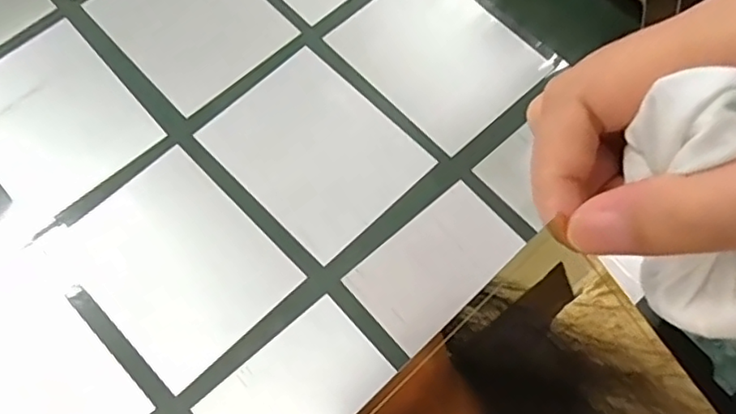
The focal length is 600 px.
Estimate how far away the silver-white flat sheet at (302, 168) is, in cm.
30.8
